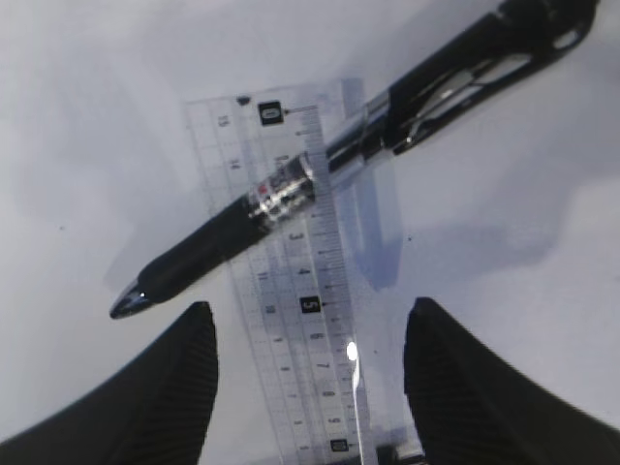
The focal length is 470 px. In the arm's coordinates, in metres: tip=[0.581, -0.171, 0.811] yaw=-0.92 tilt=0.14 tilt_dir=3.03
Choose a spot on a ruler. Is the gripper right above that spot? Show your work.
Ruler: pixel (292, 286)
Going straight down, the gripper lands at: (308, 306)
Gap right in the picture: about -0.004 m
Gap up in the picture: about 0.006 m
Picture right, in the arm's axes = (cos(yaw), sin(yaw)) = (cos(-0.92), sin(-0.92)) = (0.606, -0.796)
Picture up, in the arm's axes = (-sin(yaw), cos(yaw)) = (0.796, 0.606)
Move = gap right * picture right + gap up * picture up = -0.004 * (0.606, -0.796) + 0.006 * (0.796, 0.606) = (0.002, 0.007) m
Goal = tip + move = (0.581, -0.171) + (0.002, 0.007) = (0.583, -0.164) m
Length of the move = sqrt(0.002^2 + 0.007^2) = 0.007 m
Lined up (within 0.02 m)? 0.007 < 0.02, so yes
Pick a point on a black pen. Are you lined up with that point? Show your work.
Black pen: pixel (515, 41)
Going straight down, the gripper lands at: (308, 306)
Gap right in the picture: about 0.040 m
Gap up in the picture: about 0.065 m
Picture right, in the arm's axes = (cos(yaw), sin(yaw)) = (cos(-0.92), sin(-0.92)) = (0.606, -0.796)
Picture up, in the arm's axes = (-sin(yaw), cos(yaw)) = (0.796, 0.606)
Move = gap right * picture right + gap up * picture up = 0.040 * (0.606, -0.796) + 0.065 * (0.796, 0.606) = (0.076, 0.008) m
Goal = tip + move = (0.581, -0.171) + (0.076, 0.008) = (0.657, -0.163) m
Length of the move = sqrt(0.076^2 + 0.008^2) = 0.076 m
Lined up (within 0.02 m)? 0.076 >= 0.02, so no
